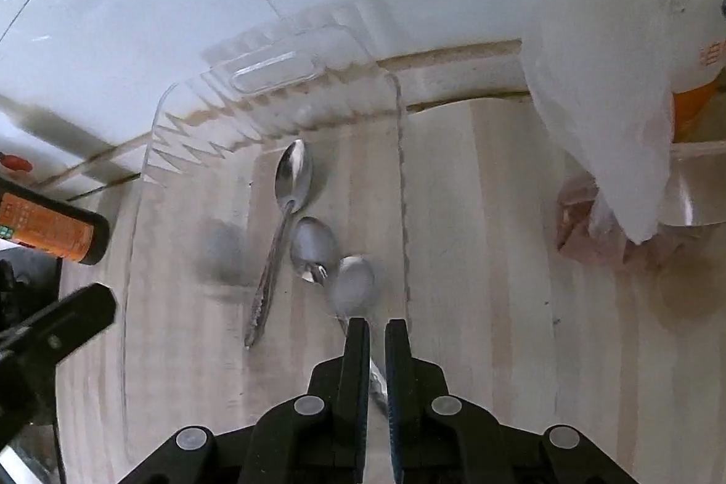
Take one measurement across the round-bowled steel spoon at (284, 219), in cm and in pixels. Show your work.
Real span ~ 14.5 cm
Endpoints: (264, 329), (300, 139)
Span in the image = sqrt((300 - 264)**2 + (329 - 139)**2) = 193 px
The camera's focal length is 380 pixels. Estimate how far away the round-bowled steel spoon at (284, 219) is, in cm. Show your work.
Distance from the camera = focal length * real span / span in the image = 380 * 14.5 / 193 = 28.5 cm
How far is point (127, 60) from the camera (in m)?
0.19
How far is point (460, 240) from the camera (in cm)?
24.0
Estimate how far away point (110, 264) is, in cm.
33.9
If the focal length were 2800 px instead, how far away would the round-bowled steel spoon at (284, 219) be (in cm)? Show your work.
Distance from the camera = focal length * real span / span in the image = 2800 * 14.5 / 193 = 210.4 cm
